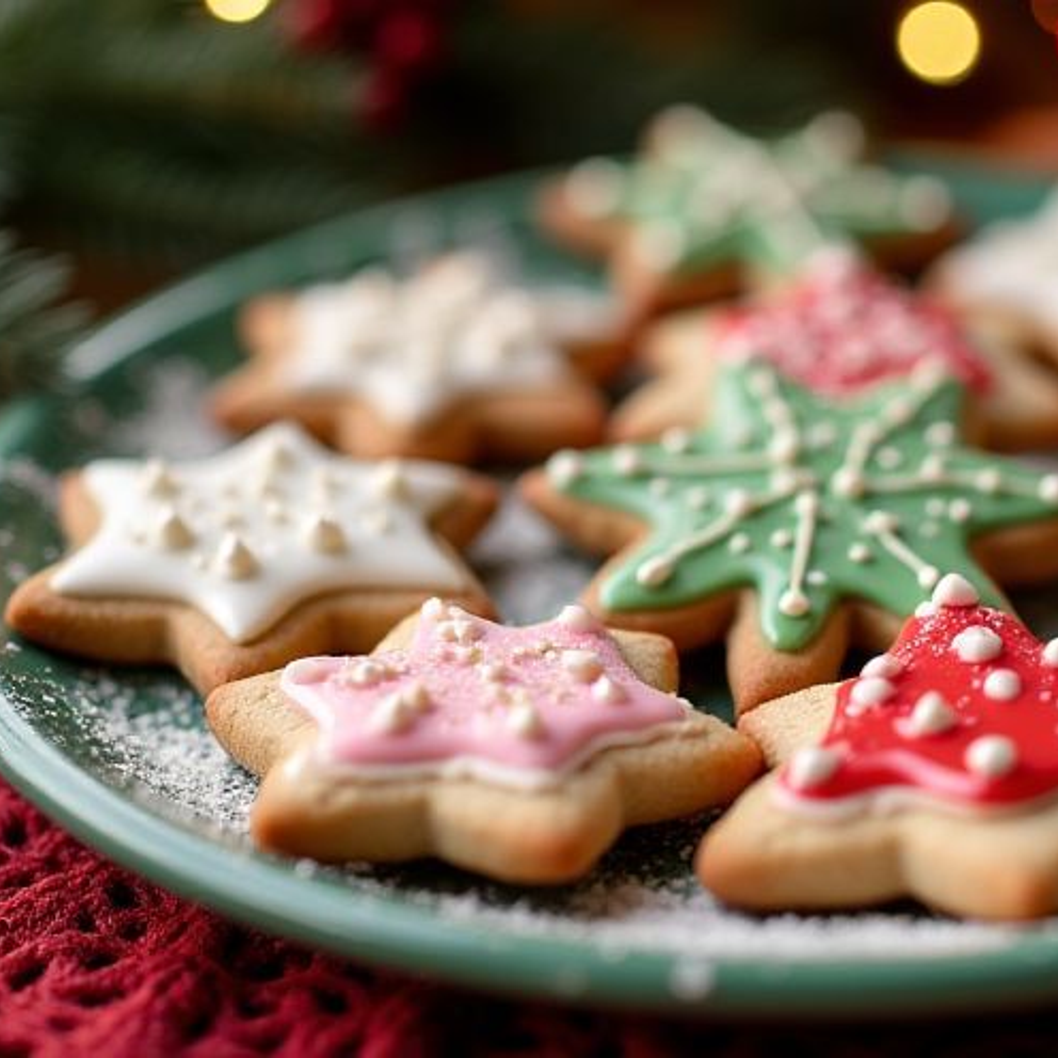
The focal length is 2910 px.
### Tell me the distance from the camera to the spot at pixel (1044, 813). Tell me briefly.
About 38.4 centimetres from the camera.

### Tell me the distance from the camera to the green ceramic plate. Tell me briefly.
About 39.8 centimetres from the camera.

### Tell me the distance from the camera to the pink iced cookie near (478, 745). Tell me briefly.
About 39.5 centimetres from the camera.

